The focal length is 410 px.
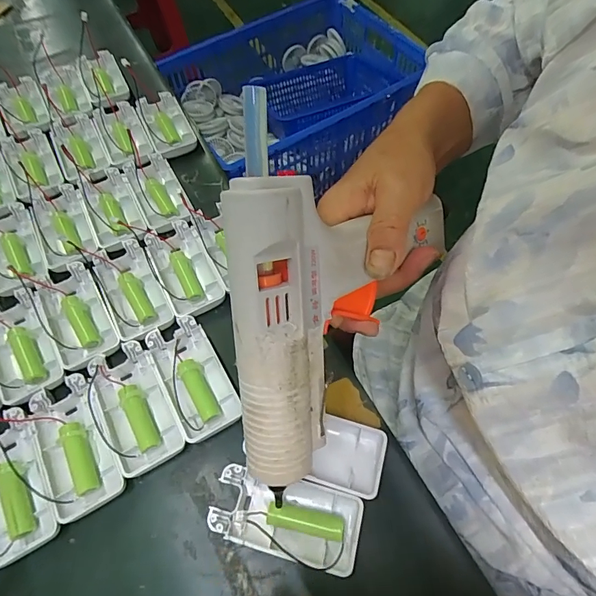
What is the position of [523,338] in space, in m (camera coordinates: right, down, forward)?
(0.108, 0.020, 0.196)

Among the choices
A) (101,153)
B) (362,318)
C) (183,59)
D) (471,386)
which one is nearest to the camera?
(471,386)

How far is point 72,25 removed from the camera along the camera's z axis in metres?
0.524

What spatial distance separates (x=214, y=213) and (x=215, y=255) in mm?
42

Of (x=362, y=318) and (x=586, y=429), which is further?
(x=362, y=318)

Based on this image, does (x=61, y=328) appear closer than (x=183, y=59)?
Yes

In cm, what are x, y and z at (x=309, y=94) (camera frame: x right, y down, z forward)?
(3.5, -59.5, 119.0)

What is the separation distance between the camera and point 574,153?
0.204 meters

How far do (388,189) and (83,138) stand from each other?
34.6 cm

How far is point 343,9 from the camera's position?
3.919 ft

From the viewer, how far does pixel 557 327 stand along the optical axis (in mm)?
190

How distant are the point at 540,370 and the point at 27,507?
317 millimetres

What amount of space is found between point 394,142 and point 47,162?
35.1 centimetres

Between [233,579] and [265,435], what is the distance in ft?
0.359

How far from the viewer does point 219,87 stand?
109.3cm

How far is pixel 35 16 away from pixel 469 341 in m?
0.665

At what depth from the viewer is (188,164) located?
0.419 meters

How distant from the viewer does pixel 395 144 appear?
0.849 ft

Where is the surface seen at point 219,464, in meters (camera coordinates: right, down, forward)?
(-0.056, 0.118, 0.289)

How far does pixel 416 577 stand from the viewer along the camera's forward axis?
0.872 ft

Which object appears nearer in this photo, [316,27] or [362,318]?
[362,318]

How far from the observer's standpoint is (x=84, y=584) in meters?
0.255

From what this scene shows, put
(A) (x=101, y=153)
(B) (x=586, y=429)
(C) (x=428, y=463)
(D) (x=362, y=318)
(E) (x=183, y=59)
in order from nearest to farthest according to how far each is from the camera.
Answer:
(B) (x=586, y=429), (D) (x=362, y=318), (C) (x=428, y=463), (A) (x=101, y=153), (E) (x=183, y=59)
